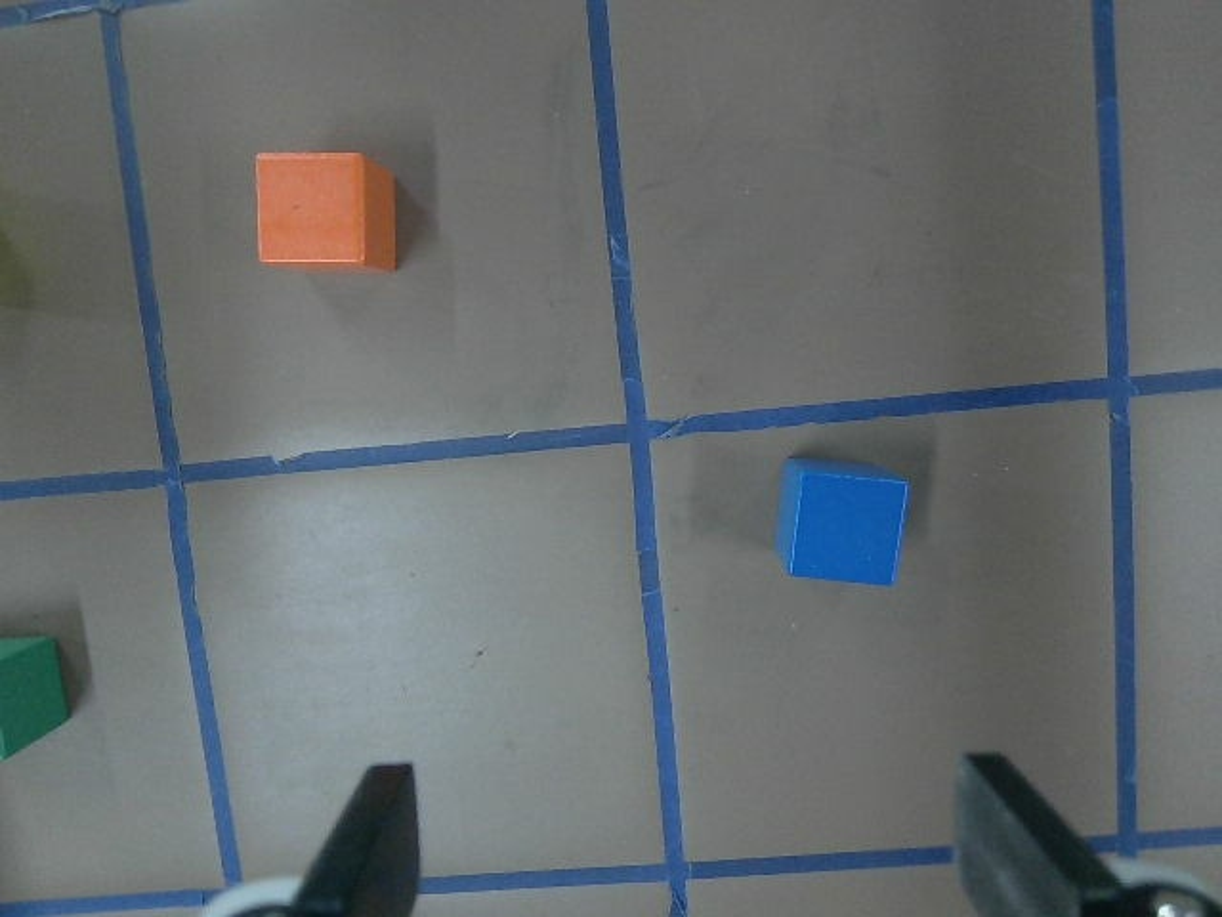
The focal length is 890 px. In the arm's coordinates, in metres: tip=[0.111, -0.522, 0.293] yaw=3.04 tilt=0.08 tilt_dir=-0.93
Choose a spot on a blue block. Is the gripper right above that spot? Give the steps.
Blue block: pixel (842, 511)
Spot straight below the gripper: (671, 539)
Offset right in the picture ≈ 0.075 m
Offset up in the picture ≈ 0.020 m
Picture right, in the arm's axes = (cos(yaw), sin(yaw)) = (cos(3.04), sin(3.04)) = (-0.995, 0.101)
Picture up, in the arm's axes = (-sin(yaw), cos(yaw)) = (-0.101, -0.995)
Move = offset right · picture right + offset up · picture up = 0.075 · (-0.995, 0.101) + 0.020 · (-0.101, -0.995) = (-0.077, -0.012) m
Target = tip + move = (0.111, -0.522) + (-0.077, -0.012) = (0.034, -0.534) m
Length of the move = √((-0.077)² + (-0.012)²) = 0.078 m
Lined up (within 0.02 m)? 0.078 ≥ 0.02, so no
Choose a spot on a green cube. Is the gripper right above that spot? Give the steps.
Green cube: pixel (31, 682)
Spot straight below the gripper: (671, 539)
Offset right in the picture ≈ -0.334 m
Offset up in the picture ≈ -0.067 m
Picture right, in the arm's axes = (cos(yaw), sin(yaw)) = (cos(3.04), sin(3.04)) = (-0.995, 0.101)
Picture up, in the arm's axes = (-sin(yaw), cos(yaw)) = (-0.101, -0.995)
Move = offset right · picture right + offset up · picture up = -0.334 · (-0.995, 0.101) + (-0.067) · (-0.101, -0.995) = (0.339, 0.033) m
Target = tip + move = (0.111, -0.522) + (0.339, 0.033) = (0.450, -0.489) m
Length of the move = √(0.339² + 0.033²) = 0.341 m
Lined up (within 0.02 m)? 0.341 ≥ 0.02, so no
